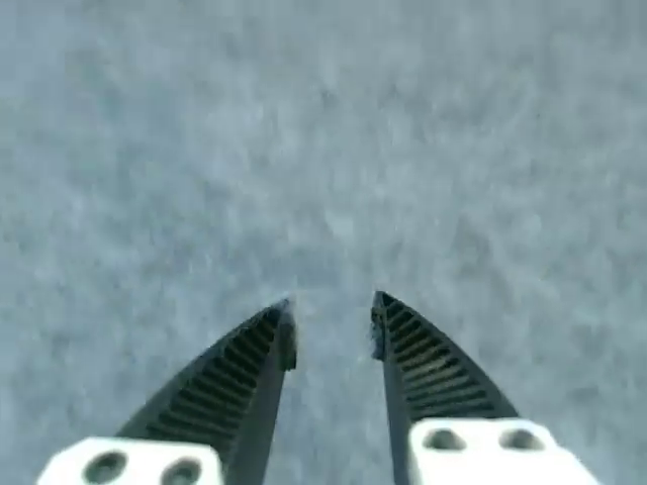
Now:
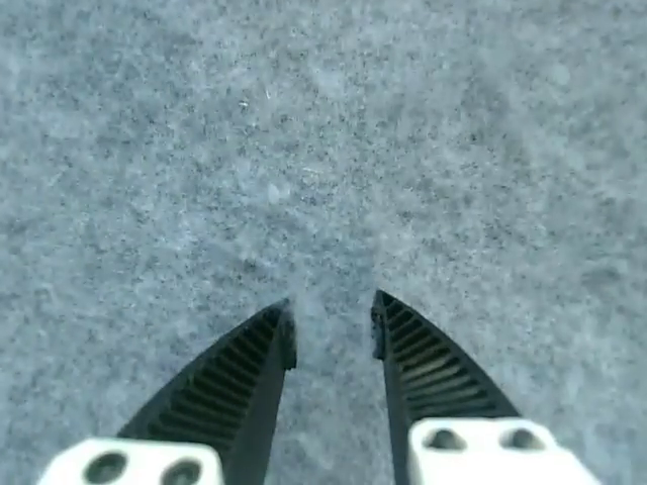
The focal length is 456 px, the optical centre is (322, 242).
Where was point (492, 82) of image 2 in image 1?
[475, 227]
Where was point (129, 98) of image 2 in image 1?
[176, 235]
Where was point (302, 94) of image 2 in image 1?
[318, 234]
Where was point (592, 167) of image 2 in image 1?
[567, 299]
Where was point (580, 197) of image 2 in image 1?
[559, 325]
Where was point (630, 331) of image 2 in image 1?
[616, 451]
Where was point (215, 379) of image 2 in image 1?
on the gripper
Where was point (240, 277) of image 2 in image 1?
hidden
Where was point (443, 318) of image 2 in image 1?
hidden
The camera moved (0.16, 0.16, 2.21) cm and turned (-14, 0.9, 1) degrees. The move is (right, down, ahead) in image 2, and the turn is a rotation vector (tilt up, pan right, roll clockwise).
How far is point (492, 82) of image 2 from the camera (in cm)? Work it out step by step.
Match in image 1: (475, 227)
Lens distortion: small
Without the rotation = (475, 227) rotated by (14, -0.9, -1) degrees = (472, 110)
Shift in y = 110 - 82 = 28 px
Pixels from centre = 110 - 242 = -132 px
Depth = (focal length * move down - pixels from centre * move ahead) / shift = (456 * 0.16 - (-132) * 2.21) / 28 = (72.96 - (-291.72)) / 28 = 364.68 / 28 = 13.0 cm
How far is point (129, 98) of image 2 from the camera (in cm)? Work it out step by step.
Match in image 1: (176, 235)
Lens distortion: small
Without the rotation = (176, 235) rotated by (14, -0.9, -1) degrees = (162, 123)
Shift in x = 162 - 129 = 33 px
Pixels from centre = 162 - 322 = -160 px
Depth = (focal length * move right - pixels from centre * move ahead) / shift = (456 * 0.16 - (-160) * 2.21) / 33 = (72.96 - (-353.6)) / 33 = 426.56 / 33 = 12.9 cm
